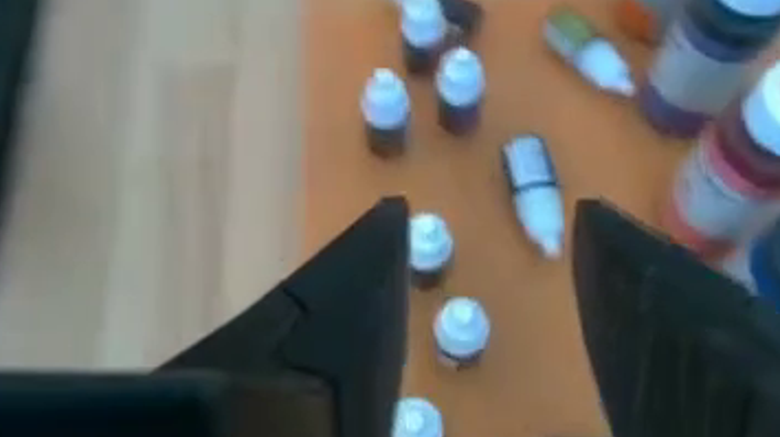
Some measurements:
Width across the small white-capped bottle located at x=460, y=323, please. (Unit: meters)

0.019 meters

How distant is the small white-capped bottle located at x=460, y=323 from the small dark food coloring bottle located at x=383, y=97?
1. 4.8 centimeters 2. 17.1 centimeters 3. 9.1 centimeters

3.

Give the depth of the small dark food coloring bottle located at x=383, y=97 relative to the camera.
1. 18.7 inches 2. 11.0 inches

2.

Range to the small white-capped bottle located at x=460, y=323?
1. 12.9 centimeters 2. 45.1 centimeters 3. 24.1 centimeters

3.

